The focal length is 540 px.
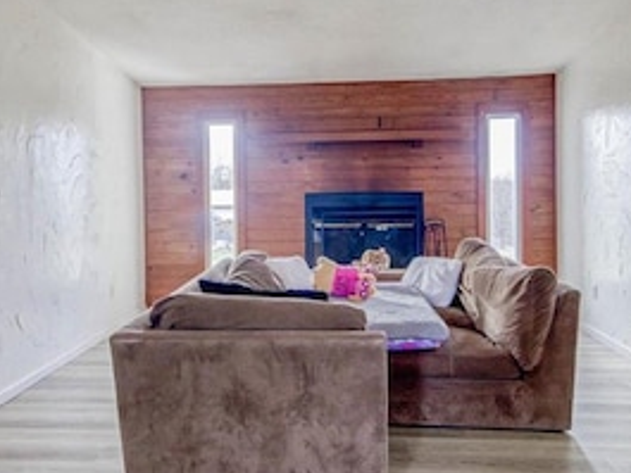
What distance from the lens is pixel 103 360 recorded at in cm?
405

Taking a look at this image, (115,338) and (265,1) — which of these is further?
(265,1)

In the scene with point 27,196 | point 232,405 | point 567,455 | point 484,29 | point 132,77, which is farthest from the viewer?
point 132,77

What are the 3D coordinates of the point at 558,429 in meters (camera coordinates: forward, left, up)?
(2.85, -1.18, -0.93)

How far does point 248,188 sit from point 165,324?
404 centimetres

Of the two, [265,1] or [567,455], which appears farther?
[265,1]

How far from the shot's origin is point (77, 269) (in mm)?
4214

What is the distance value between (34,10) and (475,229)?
4574 mm

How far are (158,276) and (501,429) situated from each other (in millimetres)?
4241

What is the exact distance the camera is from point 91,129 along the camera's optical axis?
4484 millimetres

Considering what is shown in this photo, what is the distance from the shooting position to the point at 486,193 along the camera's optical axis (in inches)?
230

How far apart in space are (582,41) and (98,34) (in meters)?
3.99

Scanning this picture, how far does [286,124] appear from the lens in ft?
19.2

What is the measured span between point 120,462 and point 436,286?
2231 millimetres

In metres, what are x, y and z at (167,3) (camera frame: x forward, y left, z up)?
(3.46, 1.01, 1.59)

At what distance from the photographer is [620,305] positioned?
168 inches

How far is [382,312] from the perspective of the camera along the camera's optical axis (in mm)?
3160

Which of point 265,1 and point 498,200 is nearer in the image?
point 265,1

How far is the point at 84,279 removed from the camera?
4374 mm

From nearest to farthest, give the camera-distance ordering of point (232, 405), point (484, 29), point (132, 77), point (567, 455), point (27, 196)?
point (232, 405) → point (567, 455) → point (27, 196) → point (484, 29) → point (132, 77)

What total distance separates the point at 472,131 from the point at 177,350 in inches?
184

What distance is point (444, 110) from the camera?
19.0 feet

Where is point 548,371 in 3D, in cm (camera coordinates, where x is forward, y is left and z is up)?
(280, -113, -64)
